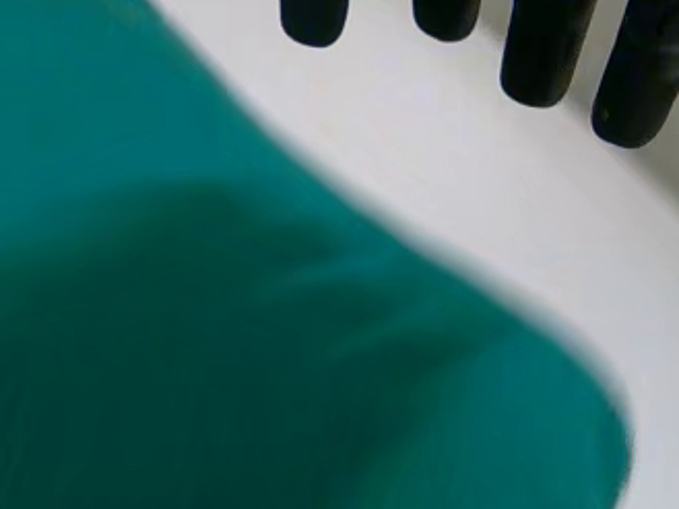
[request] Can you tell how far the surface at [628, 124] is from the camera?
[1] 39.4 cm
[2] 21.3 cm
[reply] [2]
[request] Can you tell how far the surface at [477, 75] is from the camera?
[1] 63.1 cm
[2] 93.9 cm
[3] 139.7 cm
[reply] [1]
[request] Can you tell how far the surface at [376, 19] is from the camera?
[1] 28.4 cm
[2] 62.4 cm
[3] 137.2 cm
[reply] [2]
